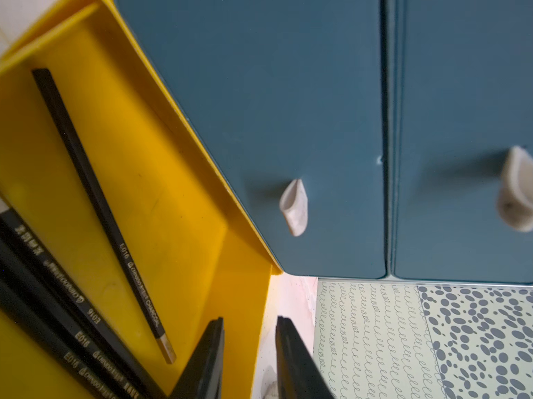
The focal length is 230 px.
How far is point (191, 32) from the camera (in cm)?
7.2
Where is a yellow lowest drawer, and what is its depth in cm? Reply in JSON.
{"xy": [205, 265], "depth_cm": 20.8}
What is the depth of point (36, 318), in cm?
9.7
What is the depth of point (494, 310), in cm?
55.9
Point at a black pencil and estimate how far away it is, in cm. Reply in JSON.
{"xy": [49, 91], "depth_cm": 10.6}
